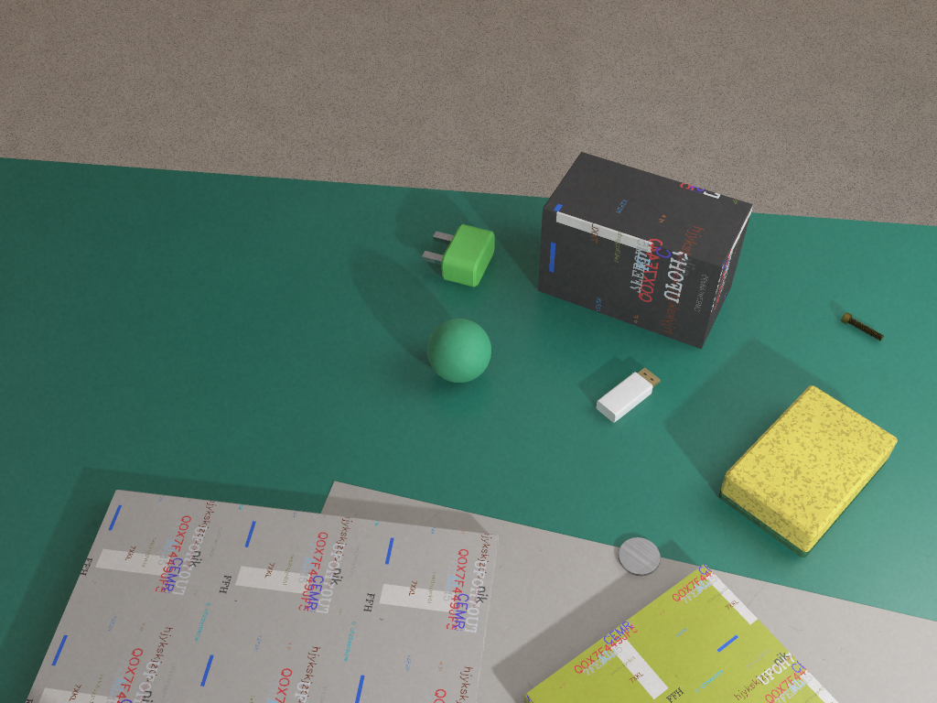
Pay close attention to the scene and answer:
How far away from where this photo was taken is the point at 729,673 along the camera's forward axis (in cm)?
53.7

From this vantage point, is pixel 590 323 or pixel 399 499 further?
pixel 590 323

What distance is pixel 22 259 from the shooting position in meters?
0.76

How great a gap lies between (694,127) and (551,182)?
33.2 cm

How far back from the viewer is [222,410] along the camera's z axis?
670 mm

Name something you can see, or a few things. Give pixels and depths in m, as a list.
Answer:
- coin (639, 556): 0.593 m
- ball (458, 351): 0.651 m

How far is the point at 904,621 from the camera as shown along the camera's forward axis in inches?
22.34

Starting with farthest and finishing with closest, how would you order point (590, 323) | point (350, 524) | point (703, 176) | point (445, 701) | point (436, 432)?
point (703, 176), point (590, 323), point (436, 432), point (350, 524), point (445, 701)

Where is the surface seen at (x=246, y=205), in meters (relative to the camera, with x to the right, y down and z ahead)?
(-0.176, -0.115, 0.799)

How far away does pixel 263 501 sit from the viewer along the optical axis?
2.050 ft

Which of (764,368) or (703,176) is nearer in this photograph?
(764,368)

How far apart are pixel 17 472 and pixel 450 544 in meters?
0.28

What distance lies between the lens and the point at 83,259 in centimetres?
76.3

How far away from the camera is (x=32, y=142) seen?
6.540 feet

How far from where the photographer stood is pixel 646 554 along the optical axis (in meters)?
0.59

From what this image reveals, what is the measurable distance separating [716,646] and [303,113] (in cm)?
168.9

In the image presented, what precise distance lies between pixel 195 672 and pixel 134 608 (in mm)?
55

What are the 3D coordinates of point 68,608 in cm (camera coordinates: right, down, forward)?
(-22.5, 14.4, 56.7)
